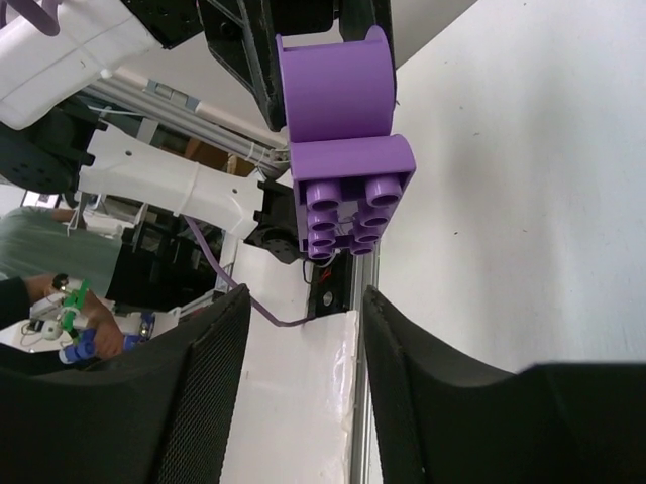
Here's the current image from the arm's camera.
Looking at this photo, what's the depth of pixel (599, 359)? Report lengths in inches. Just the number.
10.8

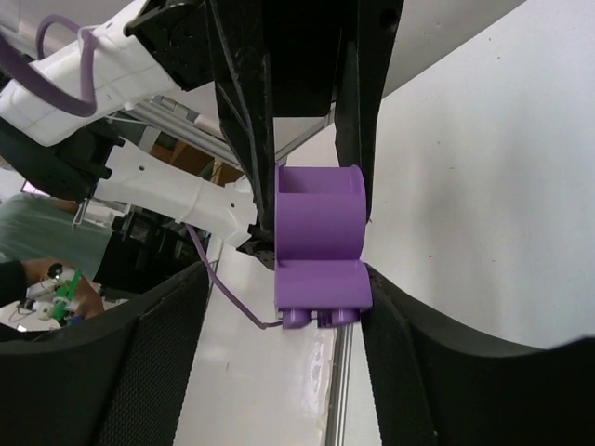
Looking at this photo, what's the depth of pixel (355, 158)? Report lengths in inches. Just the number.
5.9

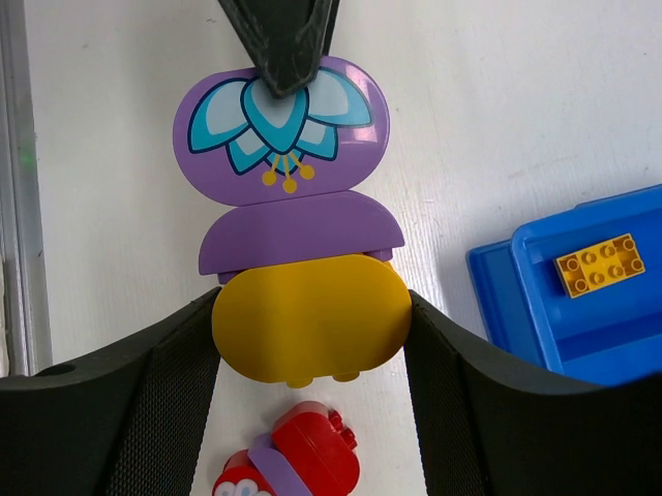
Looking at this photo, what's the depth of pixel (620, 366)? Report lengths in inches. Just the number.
10.3

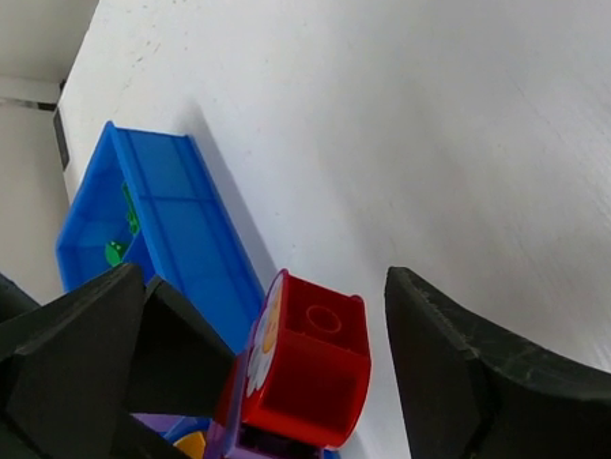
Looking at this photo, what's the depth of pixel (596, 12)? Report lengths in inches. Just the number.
10.0

